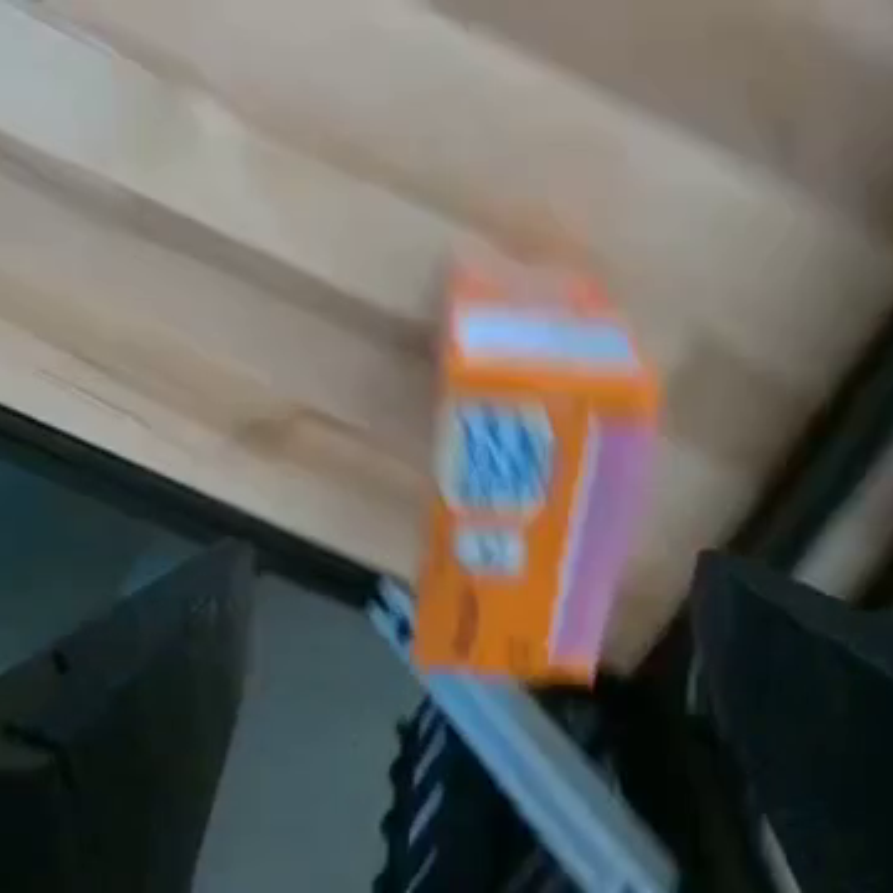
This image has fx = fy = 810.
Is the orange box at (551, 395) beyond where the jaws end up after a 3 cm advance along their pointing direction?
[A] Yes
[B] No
A
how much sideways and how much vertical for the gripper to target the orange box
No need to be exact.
Right by 2 cm / up by 1 cm.
